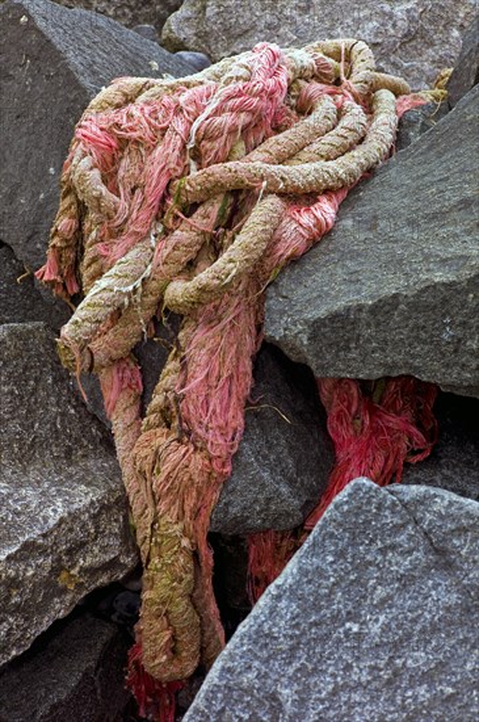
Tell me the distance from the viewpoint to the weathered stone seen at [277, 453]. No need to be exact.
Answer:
Maybe 216 cm.
